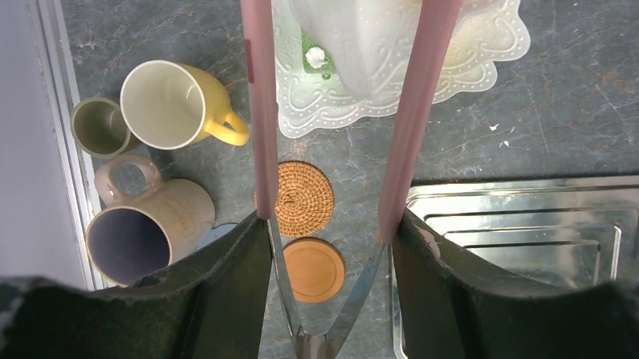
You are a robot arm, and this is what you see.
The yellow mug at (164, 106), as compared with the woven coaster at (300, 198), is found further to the left in the image.
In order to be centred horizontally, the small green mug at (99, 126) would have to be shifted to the right.
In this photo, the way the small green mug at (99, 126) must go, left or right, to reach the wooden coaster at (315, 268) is right.
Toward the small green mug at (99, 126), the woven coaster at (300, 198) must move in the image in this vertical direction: up.
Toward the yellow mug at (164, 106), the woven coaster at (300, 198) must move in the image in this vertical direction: up.
